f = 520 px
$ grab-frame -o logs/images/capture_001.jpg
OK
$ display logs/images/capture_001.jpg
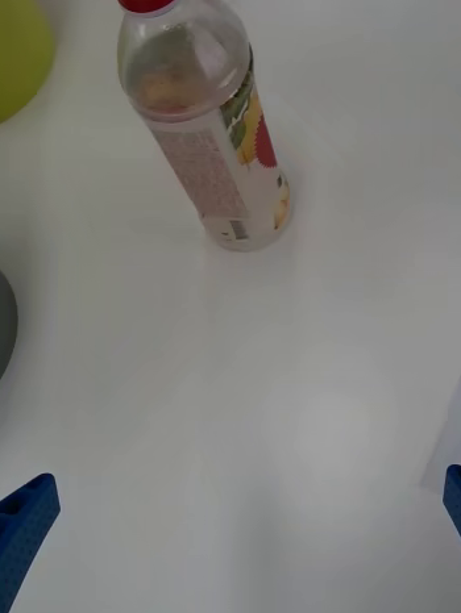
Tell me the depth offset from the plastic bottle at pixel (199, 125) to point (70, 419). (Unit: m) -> I'd say 0.113 m.
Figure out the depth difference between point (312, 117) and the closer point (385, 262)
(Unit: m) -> 0.055 m.
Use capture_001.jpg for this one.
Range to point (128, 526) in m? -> 0.340 m, roughly.
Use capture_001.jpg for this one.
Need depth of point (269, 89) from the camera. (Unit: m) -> Its depth is about 0.431 m.
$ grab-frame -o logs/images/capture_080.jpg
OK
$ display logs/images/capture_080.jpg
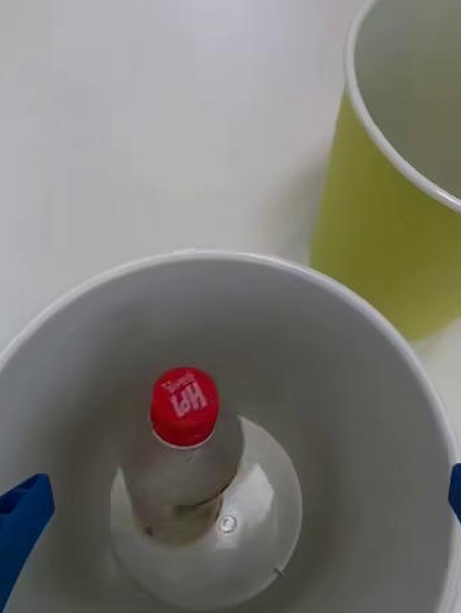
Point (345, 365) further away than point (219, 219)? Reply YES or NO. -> NO
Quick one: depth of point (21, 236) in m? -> It's roughly 0.491 m from the lens.
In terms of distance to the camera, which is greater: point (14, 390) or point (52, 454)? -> Point (52, 454) sits farther back.
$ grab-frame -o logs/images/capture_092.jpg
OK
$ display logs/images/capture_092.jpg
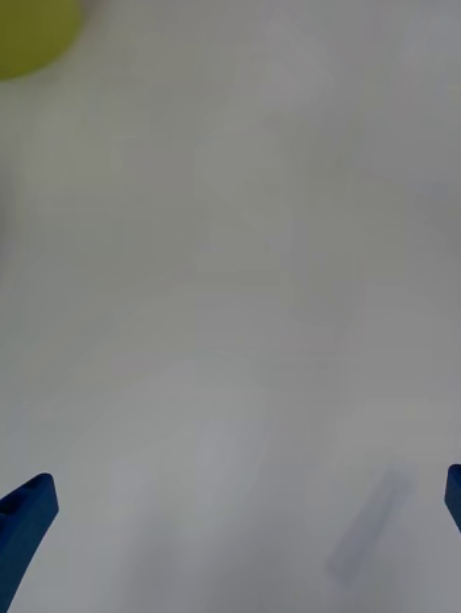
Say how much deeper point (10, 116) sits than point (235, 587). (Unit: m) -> It's 0.142 m deeper.
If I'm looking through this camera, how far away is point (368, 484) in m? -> About 0.337 m from the camera.
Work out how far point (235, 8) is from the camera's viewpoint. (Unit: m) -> The camera is 0.509 m from point (235, 8).
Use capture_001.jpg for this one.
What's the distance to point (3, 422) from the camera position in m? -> I'd estimate 0.392 m.
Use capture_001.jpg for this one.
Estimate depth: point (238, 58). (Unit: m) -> It's about 0.251 m away.
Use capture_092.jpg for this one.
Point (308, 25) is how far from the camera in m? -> Depth: 0.503 m.
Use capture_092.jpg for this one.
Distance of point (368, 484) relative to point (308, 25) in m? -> They're about 0.421 m apart.
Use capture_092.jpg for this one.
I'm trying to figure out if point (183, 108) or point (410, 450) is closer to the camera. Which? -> Point (410, 450) is closer.
